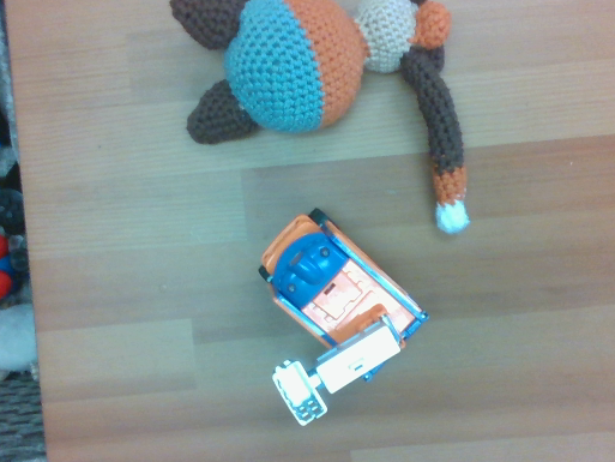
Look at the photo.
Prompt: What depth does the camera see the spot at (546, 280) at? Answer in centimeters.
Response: Roughly 44.2 centimeters.

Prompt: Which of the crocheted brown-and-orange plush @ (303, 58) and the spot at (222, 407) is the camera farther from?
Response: That's the spot at (222, 407).

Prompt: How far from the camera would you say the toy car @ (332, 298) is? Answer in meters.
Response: The toy car @ (332, 298) sits about 0.385 meters away.

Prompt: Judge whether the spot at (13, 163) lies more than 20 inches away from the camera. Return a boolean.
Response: True

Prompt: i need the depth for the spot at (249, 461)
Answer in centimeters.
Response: I'd estimate 44.4 centimeters.

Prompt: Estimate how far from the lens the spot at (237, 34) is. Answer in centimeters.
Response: 39.3 centimeters, roughly.

